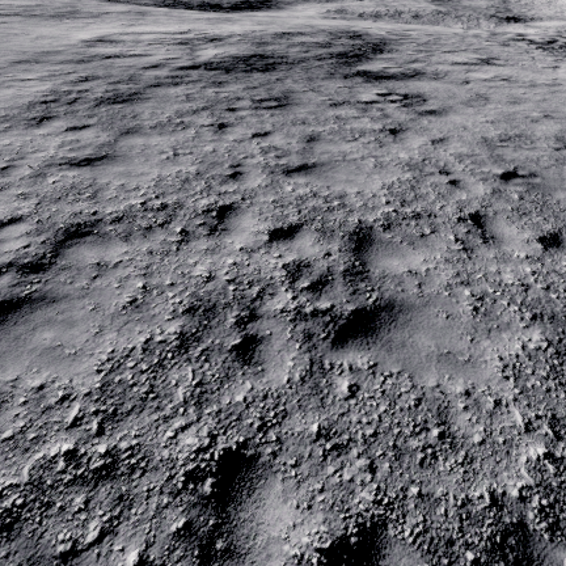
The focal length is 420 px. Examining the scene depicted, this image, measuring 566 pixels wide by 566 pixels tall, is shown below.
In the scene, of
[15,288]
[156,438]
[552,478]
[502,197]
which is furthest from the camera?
[502,197]

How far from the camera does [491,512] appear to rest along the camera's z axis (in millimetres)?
3614

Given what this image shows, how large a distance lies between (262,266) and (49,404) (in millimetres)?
2969

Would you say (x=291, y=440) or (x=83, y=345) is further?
(x=83, y=345)

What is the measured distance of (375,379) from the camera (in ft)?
14.5

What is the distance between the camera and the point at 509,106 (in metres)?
13.2

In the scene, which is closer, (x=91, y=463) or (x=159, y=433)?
(x=91, y=463)

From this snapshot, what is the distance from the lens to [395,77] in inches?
600

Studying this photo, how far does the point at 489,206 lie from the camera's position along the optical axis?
7.67 metres

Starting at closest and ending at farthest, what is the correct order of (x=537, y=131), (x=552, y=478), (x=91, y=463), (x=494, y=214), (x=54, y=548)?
(x=54, y=548), (x=91, y=463), (x=552, y=478), (x=494, y=214), (x=537, y=131)

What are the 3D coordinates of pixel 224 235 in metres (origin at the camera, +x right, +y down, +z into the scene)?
(-0.87, -0.71, 6.01)

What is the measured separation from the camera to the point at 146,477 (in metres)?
3.33

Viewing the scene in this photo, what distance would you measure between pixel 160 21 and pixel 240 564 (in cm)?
2707

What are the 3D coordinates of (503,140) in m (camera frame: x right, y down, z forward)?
(5.17, -3.41, 10.55)

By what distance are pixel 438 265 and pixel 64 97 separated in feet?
33.3

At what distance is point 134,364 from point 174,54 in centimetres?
1547

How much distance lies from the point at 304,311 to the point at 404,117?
334 inches

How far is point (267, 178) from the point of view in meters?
7.60

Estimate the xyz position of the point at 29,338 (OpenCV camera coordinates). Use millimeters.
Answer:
(-2650, 580, 4112)

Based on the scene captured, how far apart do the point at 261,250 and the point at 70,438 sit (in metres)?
3.32

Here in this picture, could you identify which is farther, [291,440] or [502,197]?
[502,197]

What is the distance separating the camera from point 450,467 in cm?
384

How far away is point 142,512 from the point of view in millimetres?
3138
